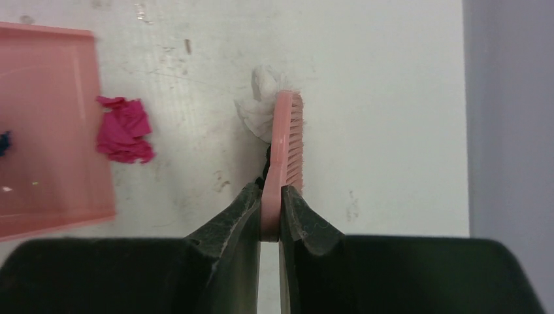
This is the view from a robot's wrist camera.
the spot at (417,52) depth	340 millimetres
Euclidean distance the spot at (19,147) to the spot at (95,105)	59 millimetres
more remote of the spot at (14,189) and the spot at (338,184)	the spot at (338,184)
